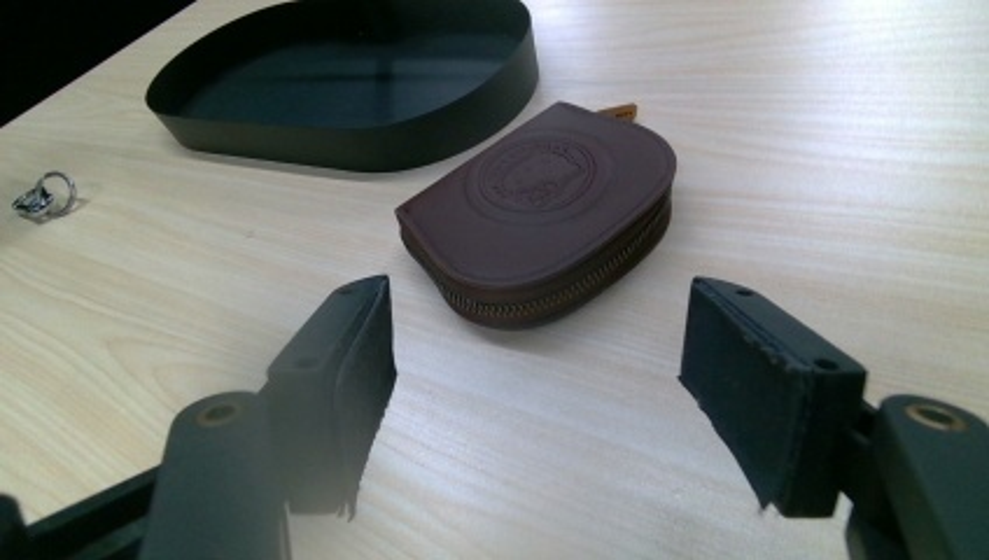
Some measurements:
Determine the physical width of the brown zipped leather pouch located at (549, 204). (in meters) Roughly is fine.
0.11 m.

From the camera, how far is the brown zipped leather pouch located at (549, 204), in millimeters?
194 mm.

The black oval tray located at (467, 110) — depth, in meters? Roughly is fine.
0.26 m.

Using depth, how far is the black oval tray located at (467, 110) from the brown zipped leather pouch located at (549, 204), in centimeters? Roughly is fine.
9 cm.

